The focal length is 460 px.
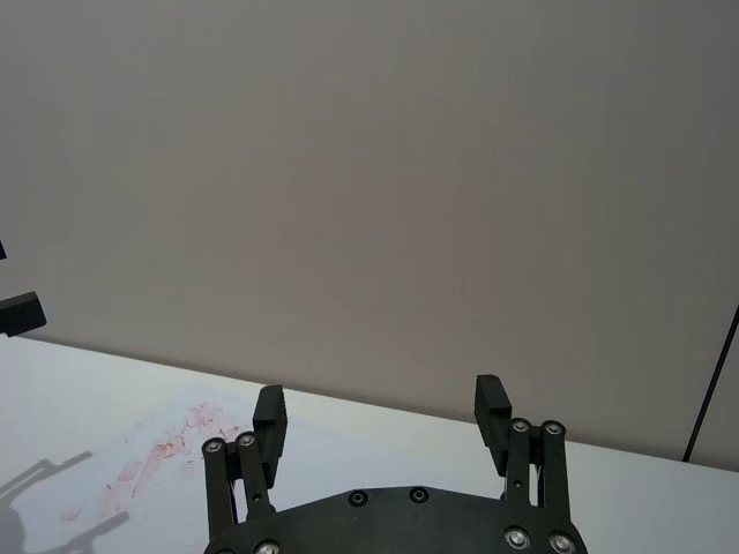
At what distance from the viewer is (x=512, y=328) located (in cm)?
39.4

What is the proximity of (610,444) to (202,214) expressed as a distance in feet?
1.431

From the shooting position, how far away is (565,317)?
37.9 cm

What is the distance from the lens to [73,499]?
0.340m

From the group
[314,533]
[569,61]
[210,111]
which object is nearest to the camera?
[314,533]

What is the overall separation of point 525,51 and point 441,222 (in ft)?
0.445

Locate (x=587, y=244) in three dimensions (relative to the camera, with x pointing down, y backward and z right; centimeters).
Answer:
(-2.6, -35.1, 16.7)

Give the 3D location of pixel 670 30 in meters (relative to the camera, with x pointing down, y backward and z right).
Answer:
(-0.156, -0.285, 0.189)

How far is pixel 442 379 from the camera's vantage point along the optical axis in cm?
43.2

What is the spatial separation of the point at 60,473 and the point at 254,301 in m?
0.208

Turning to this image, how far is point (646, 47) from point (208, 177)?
0.349 m

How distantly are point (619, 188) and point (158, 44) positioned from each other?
0.381m

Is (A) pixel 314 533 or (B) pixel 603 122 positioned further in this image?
(B) pixel 603 122

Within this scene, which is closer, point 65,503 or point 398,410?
point 65,503

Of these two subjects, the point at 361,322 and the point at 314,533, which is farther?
the point at 361,322

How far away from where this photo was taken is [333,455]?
1.272ft

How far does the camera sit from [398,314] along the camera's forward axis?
41.4 cm

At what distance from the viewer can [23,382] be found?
459 millimetres

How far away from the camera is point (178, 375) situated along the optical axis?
1.574ft

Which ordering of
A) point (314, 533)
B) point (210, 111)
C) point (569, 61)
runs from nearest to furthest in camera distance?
point (314, 533) → point (569, 61) → point (210, 111)

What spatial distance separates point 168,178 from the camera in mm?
415

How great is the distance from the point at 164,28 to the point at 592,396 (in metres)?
0.480

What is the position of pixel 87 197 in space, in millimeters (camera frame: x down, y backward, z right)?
(-79, -446, -282)
